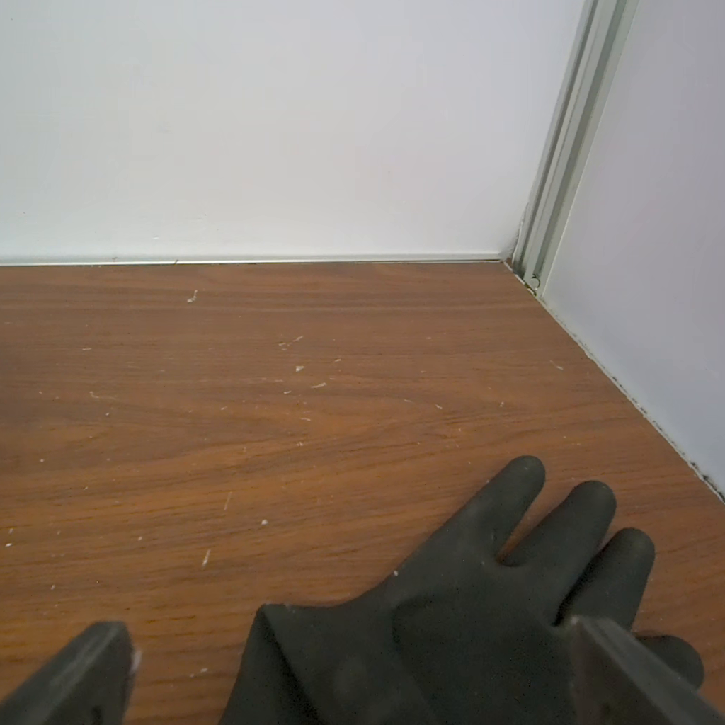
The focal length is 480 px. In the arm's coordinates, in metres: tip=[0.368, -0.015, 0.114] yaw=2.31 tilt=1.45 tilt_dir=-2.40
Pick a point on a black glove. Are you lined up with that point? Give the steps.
Black glove: pixel (461, 636)
Going straight down, the gripper lands: below the image
Offset right in the image ≈ 0.044 m
Offset up in the image ≈ 0.048 m
Image right, in the arm's axes = (cos(yaw), sin(yaw)) = (cos(2.31), sin(2.31)) = (-0.674, 0.739)
Image up, in the arm's axes = (-sin(yaw), cos(yaw)) = (-0.739, -0.674)
Move = offset right * image right + offset up * image up = 0.044 * (-0.674, 0.739) + 0.048 * (-0.739, -0.674) = (-0.065, 0.000) m
Goal = tip + move = (0.368, -0.015) + (-0.065, 0.000) = (0.303, -0.015) m
Length of the move = sqrt((-0.065)^2 + 0.000^2) = 0.065 m
Lined up (within 0.02 m)? 0.065 >= 0.02, so no
